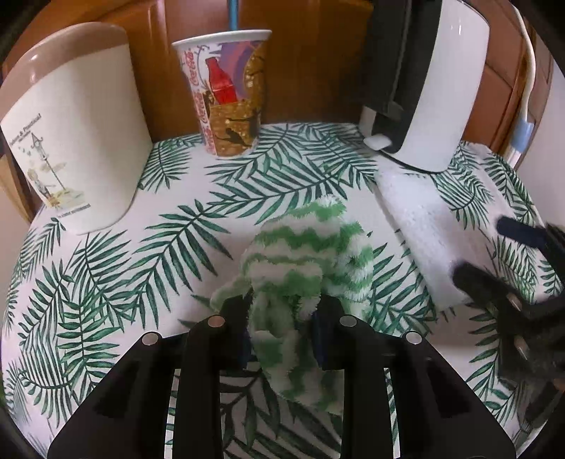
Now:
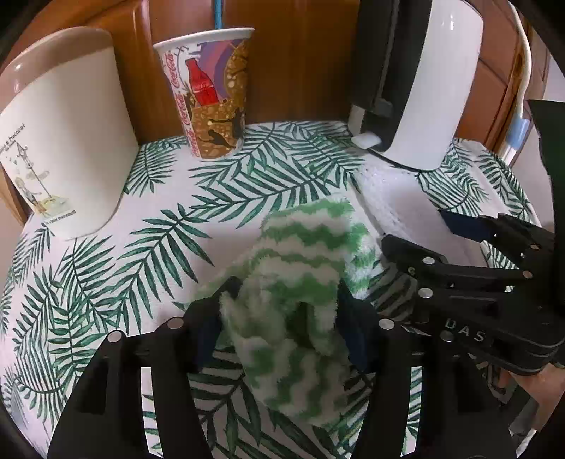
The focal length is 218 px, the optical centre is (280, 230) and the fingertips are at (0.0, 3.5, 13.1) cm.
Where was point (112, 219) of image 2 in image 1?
[127, 214]
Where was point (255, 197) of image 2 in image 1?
[273, 194]
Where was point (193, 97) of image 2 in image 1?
[212, 96]
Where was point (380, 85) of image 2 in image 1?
[392, 89]
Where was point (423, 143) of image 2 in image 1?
[432, 146]
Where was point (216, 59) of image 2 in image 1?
[236, 59]
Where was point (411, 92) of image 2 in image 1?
[421, 96]
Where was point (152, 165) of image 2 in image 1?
[167, 162]
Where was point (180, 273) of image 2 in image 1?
[199, 267]
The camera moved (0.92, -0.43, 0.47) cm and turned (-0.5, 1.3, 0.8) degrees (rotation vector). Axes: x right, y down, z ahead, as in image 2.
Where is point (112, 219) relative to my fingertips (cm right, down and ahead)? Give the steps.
Match in image 1: (127, 214)
Lens distortion: too large to triangulate
Estimated depth ≈ 15.8 cm
Right of the camera ≈ -15.6 cm
Down from the camera ≈ -1.0 cm
Offset = (right, down, depth) − fingertips = (-15.6, -1.0, 15.8) − (0.0, 3.5, 13.1) = (-15.6, -4.5, 2.7) cm
Would the fingertips close on that exact spot? no
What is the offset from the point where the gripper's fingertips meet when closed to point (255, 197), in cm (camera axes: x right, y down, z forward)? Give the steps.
Match in image 1: (273, 194)
Lens distortion: too large to triangulate
Estimated depth ≈ 17.5 cm
Right of the camera = (x − centre x) × depth ÷ focal length = (255 − 280) × 17.5 ÷ 218 = -2.0 cm
Down from the camera = (y − centre y) × depth ÷ focal length = (197 − 230) × 17.5 ÷ 218 = -2.6 cm
Offset = (right, down, depth) − fingertips = (-2.0, -2.6, 17.5) − (0.0, 3.5, 13.1) = (-2.0, -6.1, 4.4) cm
Would the fingertips close on that exact spot? no
